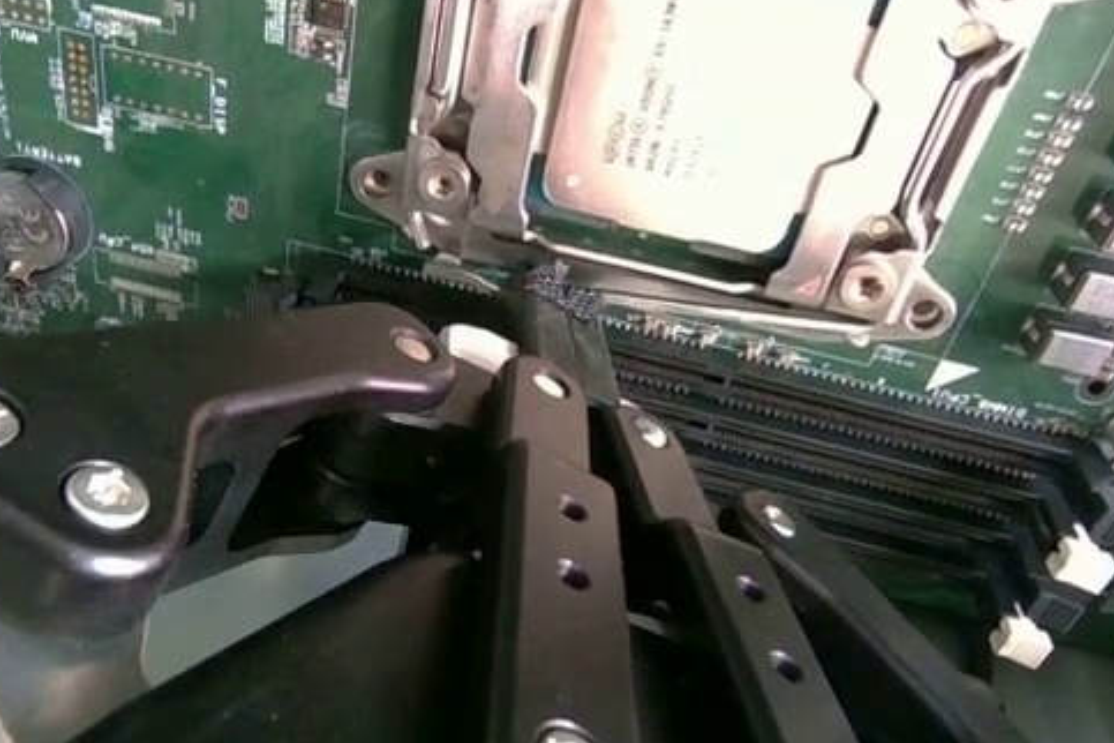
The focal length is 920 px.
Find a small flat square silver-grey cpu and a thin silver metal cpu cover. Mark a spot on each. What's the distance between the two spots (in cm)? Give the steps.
Small flat square silver-grey cpu: pixel (725, 79), depth: about 12.9 cm
Thin silver metal cpu cover: pixel (494, 31), depth: about 13.3 cm
Gap in the image plane: about 3.4 cm
Depth gap = 13.3 - 12.9 = 0.4 cm
Total distance = sqrt(gap in the image plane^2 + depth gap^2) = sqrt(3.4^2 + 0.4^2) = 3.4 cm
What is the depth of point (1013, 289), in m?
0.146
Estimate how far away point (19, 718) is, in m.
0.064
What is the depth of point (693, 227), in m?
0.142
